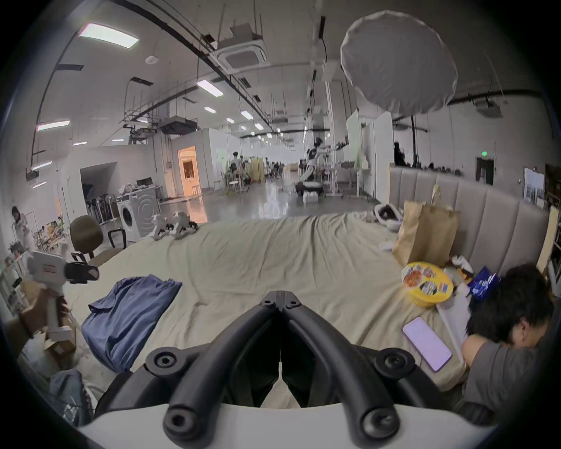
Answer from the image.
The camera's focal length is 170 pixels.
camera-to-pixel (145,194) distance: 211 centimeters.
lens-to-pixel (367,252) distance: 65 centimeters.
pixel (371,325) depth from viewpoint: 33 centimeters.
